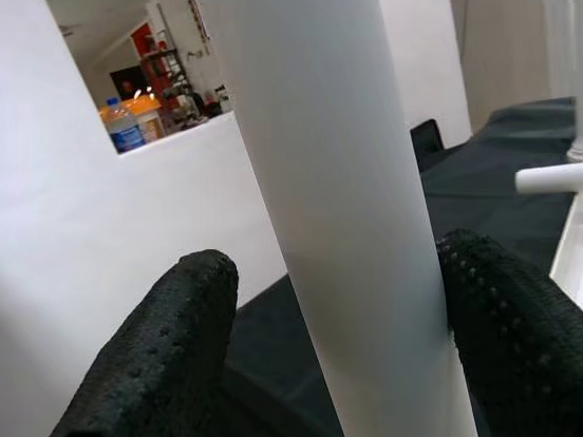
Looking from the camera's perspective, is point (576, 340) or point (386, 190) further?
point (386, 190)

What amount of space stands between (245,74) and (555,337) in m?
0.067

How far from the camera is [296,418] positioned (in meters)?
0.330

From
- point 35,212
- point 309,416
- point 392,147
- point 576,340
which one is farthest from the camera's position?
point 35,212

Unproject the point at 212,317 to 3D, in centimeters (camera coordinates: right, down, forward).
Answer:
(-1.4, 1.8, 7.9)

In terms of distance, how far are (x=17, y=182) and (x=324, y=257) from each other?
0.911 m

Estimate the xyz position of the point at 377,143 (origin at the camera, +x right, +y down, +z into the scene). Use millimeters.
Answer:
(16, -14, 80)

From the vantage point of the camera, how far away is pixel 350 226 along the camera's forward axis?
0.272 feet

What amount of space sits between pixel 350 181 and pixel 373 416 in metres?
0.054

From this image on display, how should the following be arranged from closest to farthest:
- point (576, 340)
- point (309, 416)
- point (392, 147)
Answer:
1. point (576, 340)
2. point (392, 147)
3. point (309, 416)

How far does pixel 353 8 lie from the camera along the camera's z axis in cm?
7.6

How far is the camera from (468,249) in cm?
8.4

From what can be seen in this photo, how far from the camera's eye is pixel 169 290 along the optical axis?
0.076 m

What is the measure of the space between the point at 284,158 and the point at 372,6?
0.032 m

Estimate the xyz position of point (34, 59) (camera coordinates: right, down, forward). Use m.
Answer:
(-0.487, -0.301, 0.829)

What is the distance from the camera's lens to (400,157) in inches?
3.28

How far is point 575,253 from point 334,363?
344 mm

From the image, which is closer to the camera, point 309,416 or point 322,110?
point 322,110

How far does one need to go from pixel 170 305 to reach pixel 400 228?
45 mm

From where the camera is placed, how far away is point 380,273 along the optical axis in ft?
0.278

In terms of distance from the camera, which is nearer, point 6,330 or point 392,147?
point 392,147

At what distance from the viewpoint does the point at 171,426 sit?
61 mm

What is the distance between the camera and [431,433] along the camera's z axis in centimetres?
9.4
